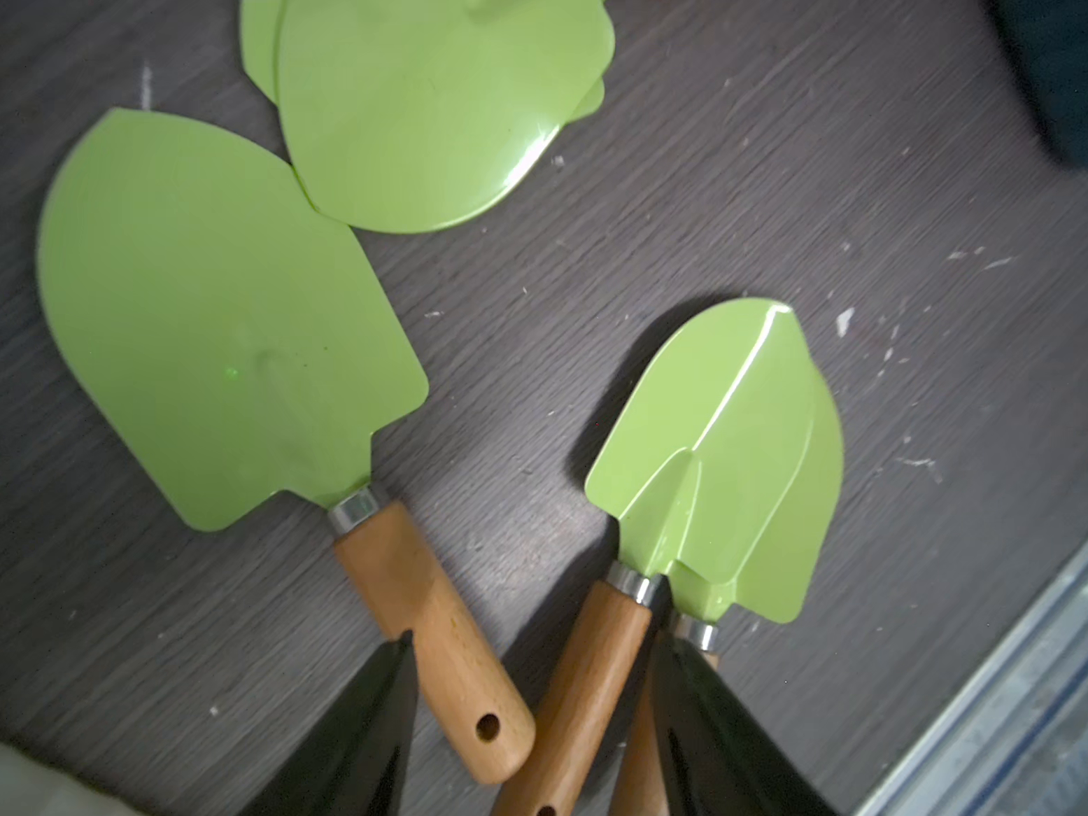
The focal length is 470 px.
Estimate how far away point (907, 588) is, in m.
0.214
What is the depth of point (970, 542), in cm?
22.2
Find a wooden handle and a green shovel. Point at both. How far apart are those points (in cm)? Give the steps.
Wooden handle: at (385, 555), depth ≈ 12.7 cm
Green shovel: at (227, 330), depth ≈ 12.4 cm
Gap across the image ≈ 7.0 cm
Depth gap = 12.7 − 12.4 = 0.3 cm
Total distance = √(gap across the image² + depth gap²) = √(7.0² + 0.3²) = 7.0 cm
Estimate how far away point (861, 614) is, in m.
0.208
